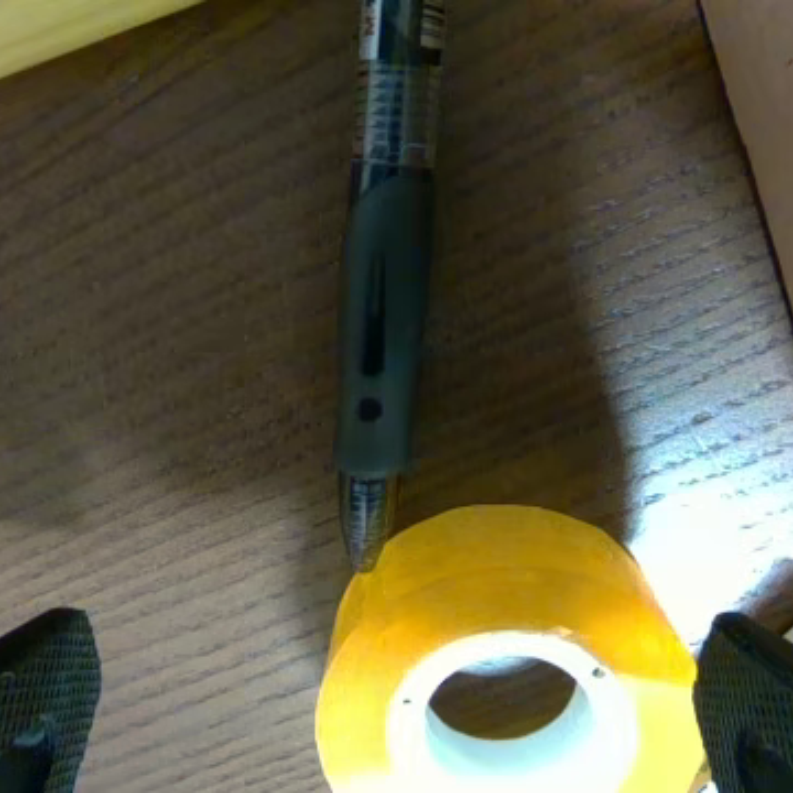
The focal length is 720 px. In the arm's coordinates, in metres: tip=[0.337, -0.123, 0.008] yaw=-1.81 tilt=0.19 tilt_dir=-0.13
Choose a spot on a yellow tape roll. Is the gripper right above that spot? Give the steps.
Yellow tape roll: pixel (505, 582)
Going straight down, the gripper lands at: (384, 649)
Gap right in the picture ≈ 0.015 m
Gap up in the picture ≈ 0.009 m
Picture right, in the arm's axes = (cos(yaw), sin(yaw)) = (cos(-1.81), sin(-1.81)) = (-0.237, -0.972)
Picture up, in the arm's axes = (-sin(yaw), cos(yaw)) = (0.972, -0.237)
Move = gap right · picture right + gap up · picture up = 0.015 · (-0.237, -0.972) + 0.009 · (0.972, -0.237) = (0.005, -0.017) m
Goal = tip + move = (0.337, -0.123) + (0.005, -0.017) = (0.342, -0.140) m
Length of the move = √(0.005² + (-0.017)²) = 0.018 m
Lined up (within 0.02 m)? 0.018 < 0.02, so yes
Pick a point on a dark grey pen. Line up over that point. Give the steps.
Dark grey pen: pixel (388, 254)
Going straight down, the gripper lands at: (384, 649)
Gap right in the picture ≈ 0.000 m
Gap up in the picture ≈ 0.051 m
Picture right, in the arm's axes = (cos(yaw), sin(yaw)) = (cos(-1.81), sin(-1.81)) = (-0.237, -0.972)
Picture up, in the arm's axes = (-sin(yaw), cos(yaw)) = (0.972, -0.237)
Move = gap right · picture right + gap up · picture up = 0.000 · (-0.237, -0.972) + 0.051 · (0.972, -0.237) = (0.050, -0.012) m
Goal = tip + move = (0.337, -0.123) + (0.050, -0.012) = (0.387, -0.135) m
Length of the move = √(0.050² + (-0.012)²) = 0.051 m
Already lined up (within 0.02 m)? 0.051 ≥ 0.02, so no
